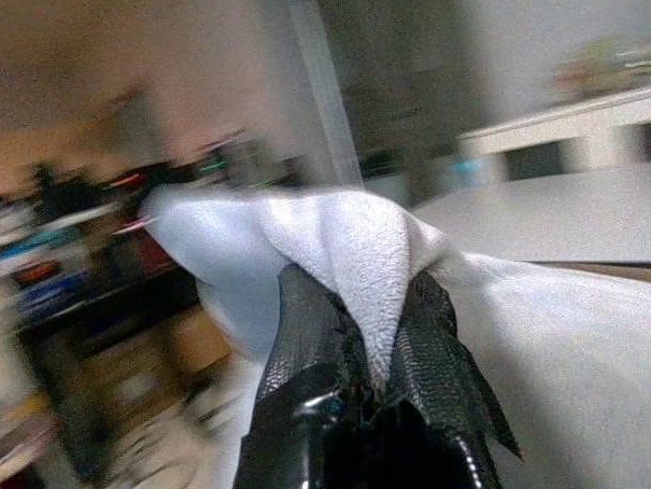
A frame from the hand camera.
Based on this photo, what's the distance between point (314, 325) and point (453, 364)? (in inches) Somewhere around 0.8 in.
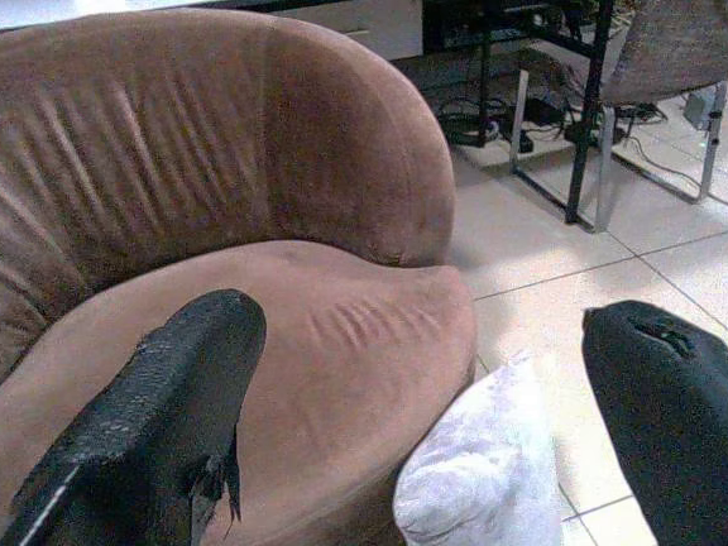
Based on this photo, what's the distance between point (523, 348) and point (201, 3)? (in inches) Somewhere around 35.2 in.
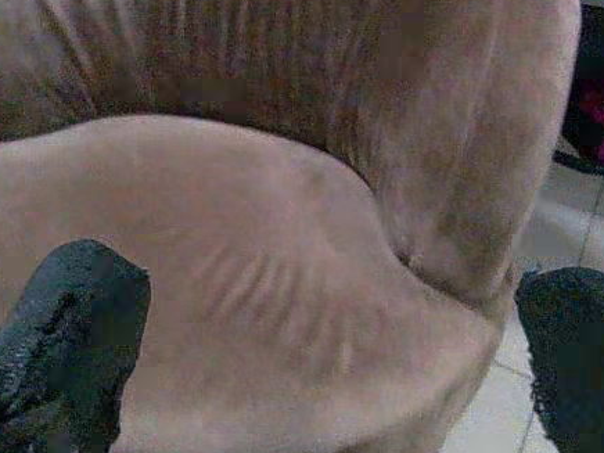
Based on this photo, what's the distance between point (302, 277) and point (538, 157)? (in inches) Somewhere around 9.2 in.
